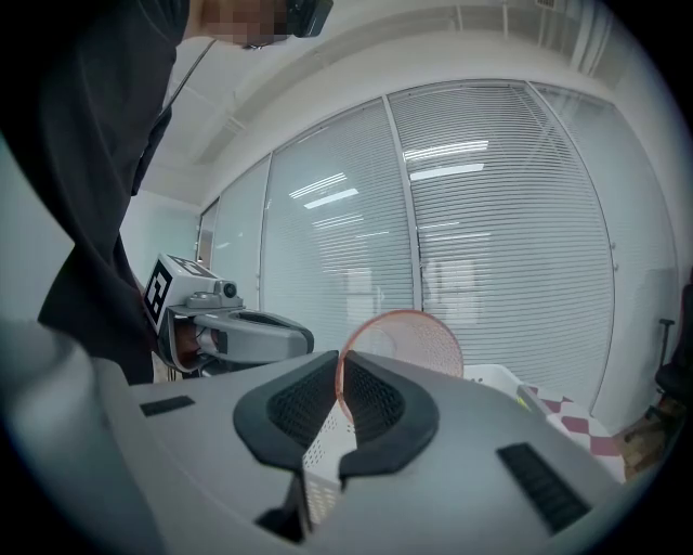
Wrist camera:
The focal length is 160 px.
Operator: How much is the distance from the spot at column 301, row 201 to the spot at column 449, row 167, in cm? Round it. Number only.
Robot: 91
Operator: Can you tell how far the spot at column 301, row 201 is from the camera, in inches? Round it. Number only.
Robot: 42
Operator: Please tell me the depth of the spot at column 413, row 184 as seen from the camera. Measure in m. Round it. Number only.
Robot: 0.71
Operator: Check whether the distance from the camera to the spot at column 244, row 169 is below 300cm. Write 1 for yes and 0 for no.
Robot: 1
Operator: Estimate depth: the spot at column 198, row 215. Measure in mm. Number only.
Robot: 2101
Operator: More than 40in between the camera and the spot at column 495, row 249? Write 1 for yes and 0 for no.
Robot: 0
